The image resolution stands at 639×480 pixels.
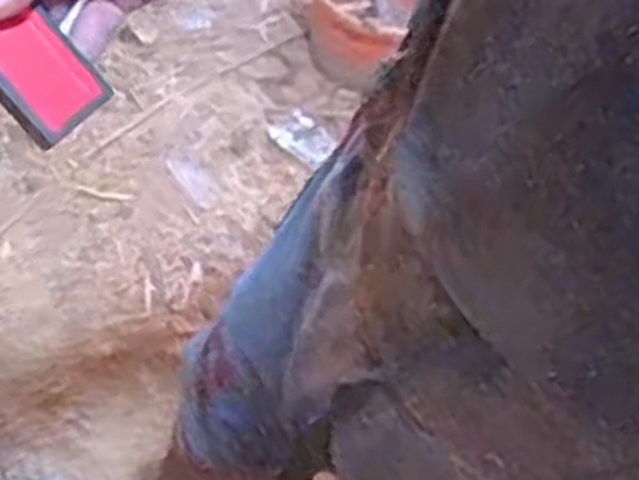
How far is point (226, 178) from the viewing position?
5.184 feet

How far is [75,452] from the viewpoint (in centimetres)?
135.4

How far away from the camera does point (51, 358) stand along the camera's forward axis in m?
1.401

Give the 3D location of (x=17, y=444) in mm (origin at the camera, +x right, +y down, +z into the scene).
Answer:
(-398, 268, 1344)

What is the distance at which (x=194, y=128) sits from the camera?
64.32 inches

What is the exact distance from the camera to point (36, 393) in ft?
4.520

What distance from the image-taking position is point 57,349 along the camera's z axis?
1.408 m

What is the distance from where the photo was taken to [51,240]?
1.458m

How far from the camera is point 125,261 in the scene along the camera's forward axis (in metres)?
1.478

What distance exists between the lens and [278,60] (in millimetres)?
1728
